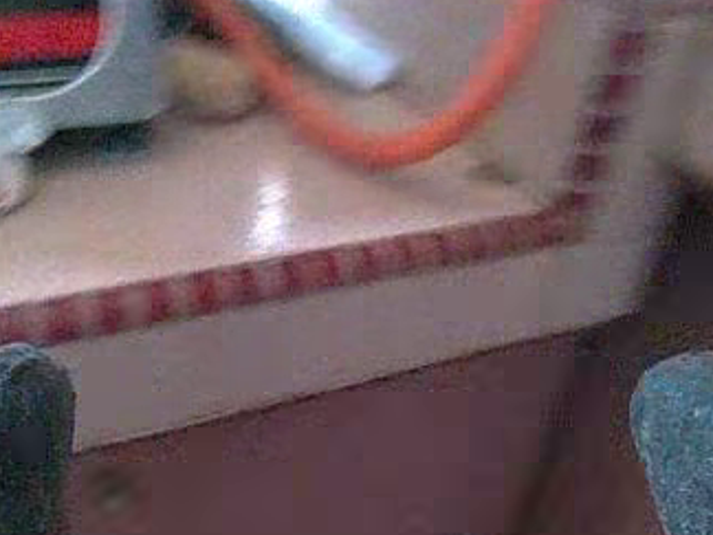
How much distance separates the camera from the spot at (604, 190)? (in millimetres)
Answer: Somewhere near 436mm.
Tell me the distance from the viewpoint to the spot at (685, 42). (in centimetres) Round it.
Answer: 41cm from the camera.
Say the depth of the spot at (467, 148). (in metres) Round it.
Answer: It's roughly 0.48m from the lens.
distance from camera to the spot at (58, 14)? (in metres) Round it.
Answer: Estimated at 0.39m.
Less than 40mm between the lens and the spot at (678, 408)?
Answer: No
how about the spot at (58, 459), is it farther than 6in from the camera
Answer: No
